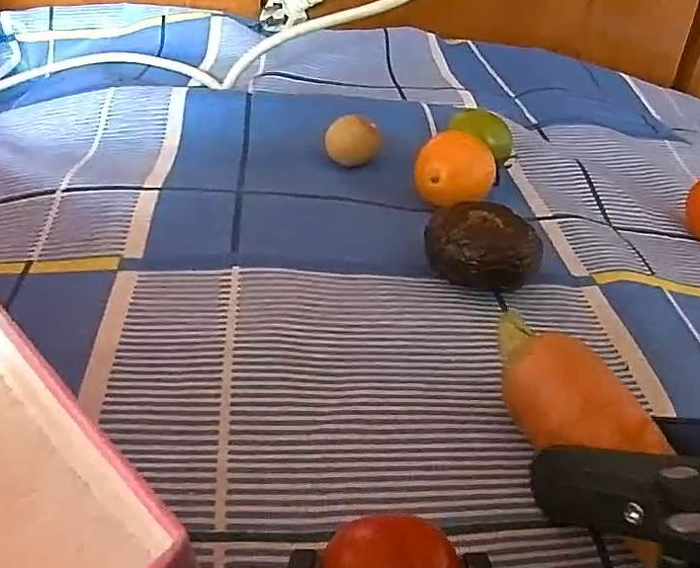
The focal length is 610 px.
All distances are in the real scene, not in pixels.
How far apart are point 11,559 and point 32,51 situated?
42.5cm

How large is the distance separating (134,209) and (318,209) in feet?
0.244

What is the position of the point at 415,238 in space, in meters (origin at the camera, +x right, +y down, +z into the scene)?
(0.026, -0.018, 0.240)

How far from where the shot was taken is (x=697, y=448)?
133 millimetres

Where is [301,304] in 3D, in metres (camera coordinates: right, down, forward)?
(-0.016, 0.007, 0.197)

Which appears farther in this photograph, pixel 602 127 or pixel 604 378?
pixel 602 127

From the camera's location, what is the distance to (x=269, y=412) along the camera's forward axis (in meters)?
0.158

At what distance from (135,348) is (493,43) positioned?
40.4 cm

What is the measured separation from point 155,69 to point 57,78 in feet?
0.222

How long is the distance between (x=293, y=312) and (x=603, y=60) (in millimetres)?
453

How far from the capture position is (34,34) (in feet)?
1.315

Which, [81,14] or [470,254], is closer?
[470,254]

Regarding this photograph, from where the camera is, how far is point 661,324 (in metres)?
0.211

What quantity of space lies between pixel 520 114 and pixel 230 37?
0.699 ft

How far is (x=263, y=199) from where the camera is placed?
25.0 cm

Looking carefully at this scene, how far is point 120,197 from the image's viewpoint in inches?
9.45

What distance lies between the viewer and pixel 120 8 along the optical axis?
1.395 feet

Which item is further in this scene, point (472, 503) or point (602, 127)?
point (602, 127)

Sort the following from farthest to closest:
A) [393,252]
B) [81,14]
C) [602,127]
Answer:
1. [81,14]
2. [602,127]
3. [393,252]

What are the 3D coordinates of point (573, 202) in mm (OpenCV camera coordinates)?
(109, -44, 285)

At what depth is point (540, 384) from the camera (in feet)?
0.481

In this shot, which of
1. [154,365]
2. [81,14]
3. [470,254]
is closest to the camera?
[154,365]

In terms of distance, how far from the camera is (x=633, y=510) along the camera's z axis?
0.102 meters
